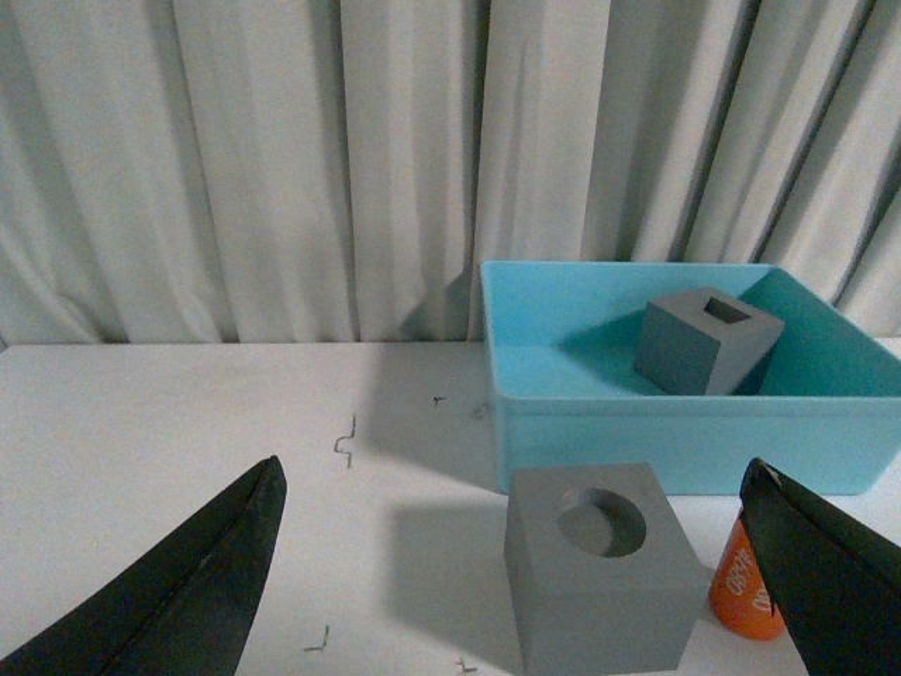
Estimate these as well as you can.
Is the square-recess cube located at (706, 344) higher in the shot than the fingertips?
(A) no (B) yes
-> (B)
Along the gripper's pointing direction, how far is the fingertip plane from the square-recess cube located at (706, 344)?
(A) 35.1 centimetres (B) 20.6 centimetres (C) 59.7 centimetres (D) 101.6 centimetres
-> (A)
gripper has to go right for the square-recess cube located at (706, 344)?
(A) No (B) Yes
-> (B)
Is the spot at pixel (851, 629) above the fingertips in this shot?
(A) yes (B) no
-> (B)
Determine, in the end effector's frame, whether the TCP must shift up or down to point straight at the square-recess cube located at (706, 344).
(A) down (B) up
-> (A)
